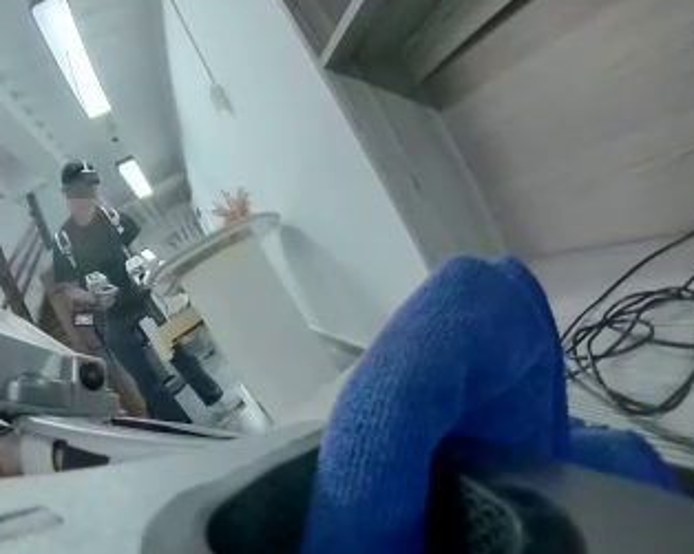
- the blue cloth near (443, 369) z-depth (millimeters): 83
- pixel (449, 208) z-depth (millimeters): 396
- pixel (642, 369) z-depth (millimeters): 153
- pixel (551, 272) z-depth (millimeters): 338
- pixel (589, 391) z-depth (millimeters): 169
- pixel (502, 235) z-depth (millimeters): 426
